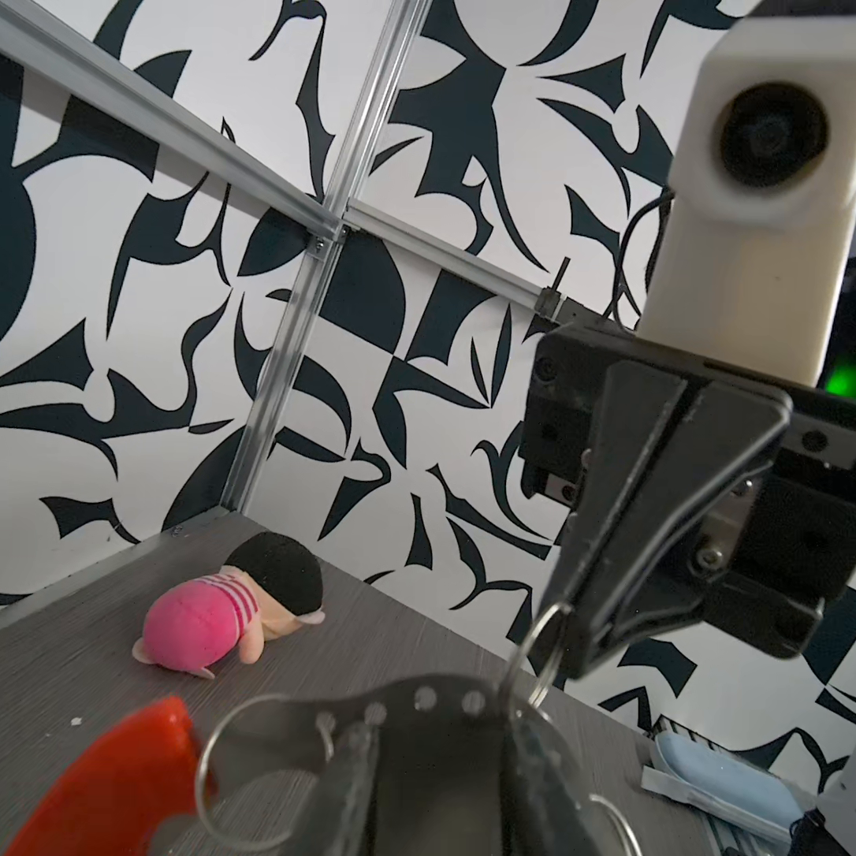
### From the tips of the fingers, how far forward along the approach axis is the pink-striped plush?
a. 295 millimeters
b. 448 millimeters
c. 195 millimeters
a.

### Which way is the pink-striped plush from the fingertips, left or right, and how far?
a. left: 204 millimeters
b. right: 204 millimeters
a.

